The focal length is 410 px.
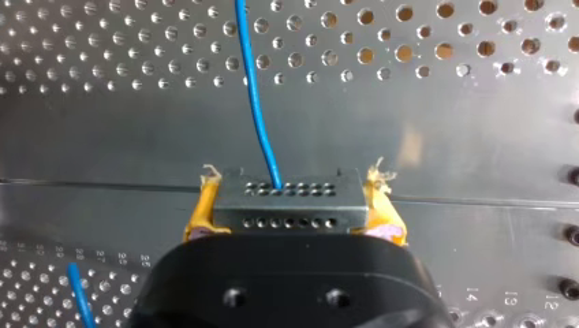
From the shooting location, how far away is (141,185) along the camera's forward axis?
0.29 m

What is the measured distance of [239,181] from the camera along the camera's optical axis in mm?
123

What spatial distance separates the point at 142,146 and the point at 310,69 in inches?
5.08

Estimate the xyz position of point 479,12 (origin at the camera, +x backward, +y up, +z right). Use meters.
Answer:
(-0.204, 0.078, 0.095)

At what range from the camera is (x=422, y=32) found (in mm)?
215

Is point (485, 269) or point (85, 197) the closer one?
point (485, 269)

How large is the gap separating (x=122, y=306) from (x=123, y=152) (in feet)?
0.40

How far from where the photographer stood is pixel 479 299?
0.23 metres

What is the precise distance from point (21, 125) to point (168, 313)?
1.006 feet

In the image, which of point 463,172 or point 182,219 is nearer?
point 463,172

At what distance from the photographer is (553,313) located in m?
0.22

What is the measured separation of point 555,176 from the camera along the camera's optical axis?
0.21 meters

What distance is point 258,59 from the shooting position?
9.61 inches

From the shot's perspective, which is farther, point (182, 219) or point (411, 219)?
point (182, 219)

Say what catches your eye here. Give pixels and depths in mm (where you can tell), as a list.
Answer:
- grey connector (287, 201): 113 mm
- blue cable (256, 96)

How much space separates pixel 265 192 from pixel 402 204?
13.9 centimetres

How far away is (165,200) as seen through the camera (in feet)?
0.93

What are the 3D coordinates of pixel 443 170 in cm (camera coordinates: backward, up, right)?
(-22.5, 0.0, 8.5)
